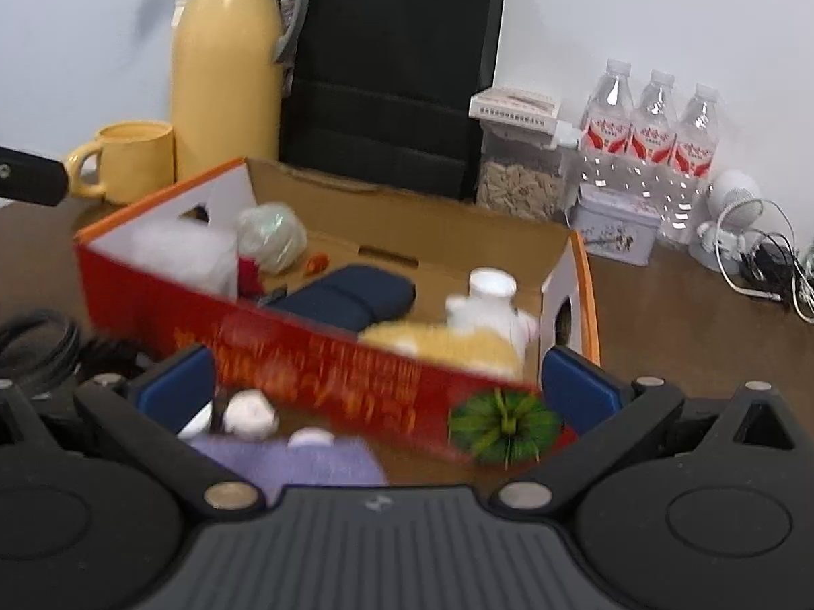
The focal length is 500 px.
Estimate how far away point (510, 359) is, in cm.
25.8
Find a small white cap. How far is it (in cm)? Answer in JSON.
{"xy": [486, 281], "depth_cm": 41.8}
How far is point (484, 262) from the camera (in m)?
0.447
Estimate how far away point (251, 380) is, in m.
0.276
